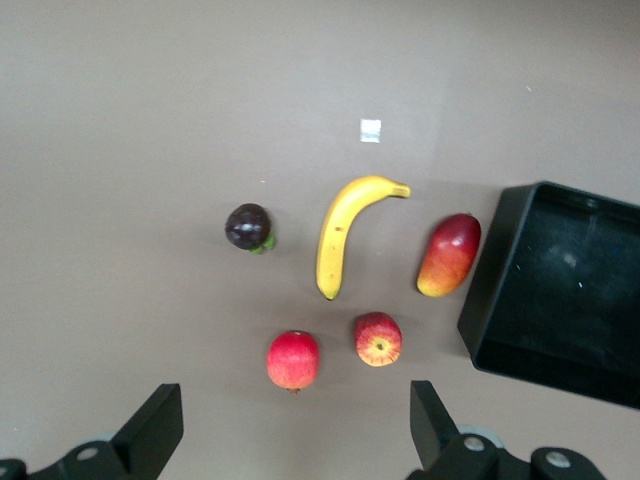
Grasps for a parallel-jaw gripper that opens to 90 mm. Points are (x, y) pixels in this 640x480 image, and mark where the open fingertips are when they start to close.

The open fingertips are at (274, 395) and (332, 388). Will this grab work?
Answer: No

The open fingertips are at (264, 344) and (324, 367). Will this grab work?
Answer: Yes

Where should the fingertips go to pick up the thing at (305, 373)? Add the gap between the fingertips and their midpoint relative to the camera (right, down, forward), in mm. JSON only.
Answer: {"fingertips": [[262, 352], [324, 366]], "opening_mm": 90, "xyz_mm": [-42, 163, 548]}

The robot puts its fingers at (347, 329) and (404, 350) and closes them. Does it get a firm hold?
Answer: Yes

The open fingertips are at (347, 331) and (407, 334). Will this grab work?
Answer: Yes

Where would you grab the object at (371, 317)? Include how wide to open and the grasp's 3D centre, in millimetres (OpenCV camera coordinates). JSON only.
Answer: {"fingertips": [[347, 343], [407, 330]], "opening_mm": 85, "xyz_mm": [76, 129, 539]}

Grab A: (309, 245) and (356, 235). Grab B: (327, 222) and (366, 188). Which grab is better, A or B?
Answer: A

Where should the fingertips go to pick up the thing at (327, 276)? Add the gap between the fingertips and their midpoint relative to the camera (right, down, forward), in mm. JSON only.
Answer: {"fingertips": [[319, 211], [354, 235]], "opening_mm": 60, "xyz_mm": [20, -29, 540]}

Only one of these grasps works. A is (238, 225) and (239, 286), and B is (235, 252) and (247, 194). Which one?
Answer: B

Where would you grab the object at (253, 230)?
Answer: [[233, 202], [268, 252]]

